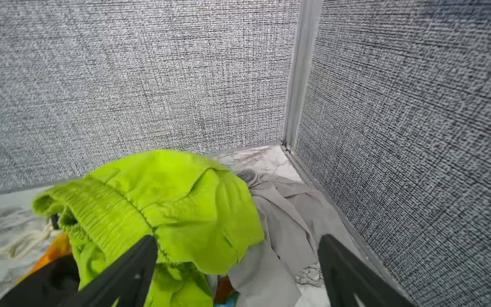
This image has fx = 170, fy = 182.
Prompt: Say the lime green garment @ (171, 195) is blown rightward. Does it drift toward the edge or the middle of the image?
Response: the middle

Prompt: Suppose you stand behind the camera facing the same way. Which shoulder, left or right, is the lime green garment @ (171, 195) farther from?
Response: right

